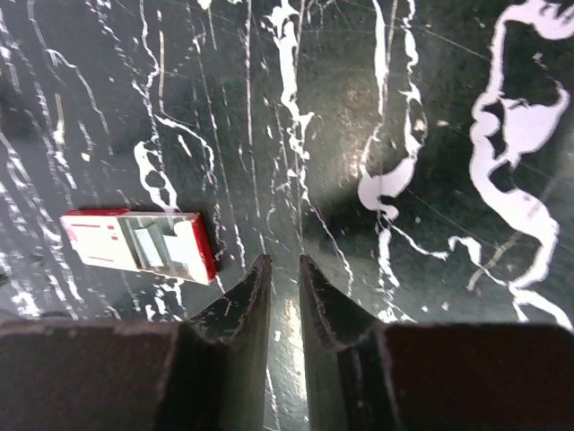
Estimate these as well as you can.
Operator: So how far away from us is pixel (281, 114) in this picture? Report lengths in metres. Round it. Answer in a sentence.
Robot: The depth of pixel (281, 114) is 0.14 m.
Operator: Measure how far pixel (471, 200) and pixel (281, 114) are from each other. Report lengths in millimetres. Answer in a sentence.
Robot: The direct distance between pixel (471, 200) and pixel (281, 114) works out to 78 mm.
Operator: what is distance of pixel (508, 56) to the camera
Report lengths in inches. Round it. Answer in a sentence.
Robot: From the viewpoint of this photo, pixel (508, 56) is 4 in away.
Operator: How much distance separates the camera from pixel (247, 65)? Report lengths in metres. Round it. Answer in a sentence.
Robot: In this image, the depth of pixel (247, 65) is roughly 0.14 m.
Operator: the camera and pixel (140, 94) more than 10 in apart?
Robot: no
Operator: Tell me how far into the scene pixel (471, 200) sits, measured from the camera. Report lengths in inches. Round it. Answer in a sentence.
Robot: The z-distance from the camera to pixel (471, 200) is 5 in.
